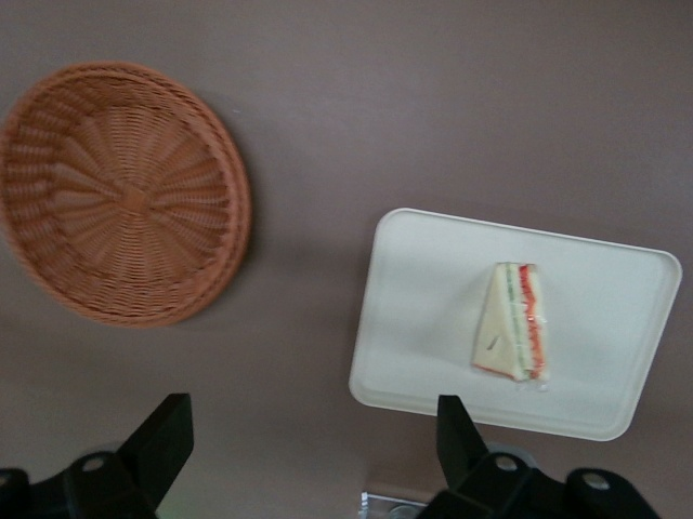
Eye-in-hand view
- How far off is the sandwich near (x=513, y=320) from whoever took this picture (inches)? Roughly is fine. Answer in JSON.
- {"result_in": 19}
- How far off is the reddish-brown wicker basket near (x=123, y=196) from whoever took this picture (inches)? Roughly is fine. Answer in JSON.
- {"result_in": 20}
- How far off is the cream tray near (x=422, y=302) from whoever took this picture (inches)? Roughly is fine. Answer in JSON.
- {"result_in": 21}
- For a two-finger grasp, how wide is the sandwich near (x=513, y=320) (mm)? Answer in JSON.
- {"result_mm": 79}
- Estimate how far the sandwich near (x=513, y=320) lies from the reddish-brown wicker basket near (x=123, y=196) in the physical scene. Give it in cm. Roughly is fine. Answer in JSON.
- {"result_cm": 48}
